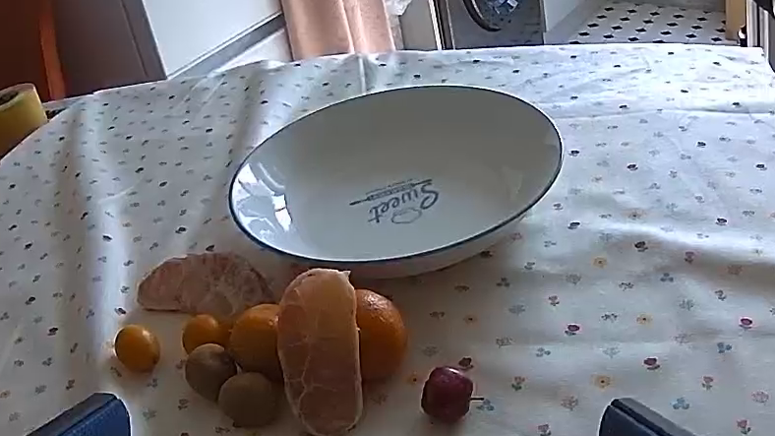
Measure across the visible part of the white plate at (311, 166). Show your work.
Real span: about 20.0 cm
Opposite edges: (228, 212), (562, 154)
Apparent span = sqrt((562 - 228)^2 + (212 - 154)^2) = 339 px
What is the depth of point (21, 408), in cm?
37.9
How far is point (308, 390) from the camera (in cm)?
32.4
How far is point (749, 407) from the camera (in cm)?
28.4
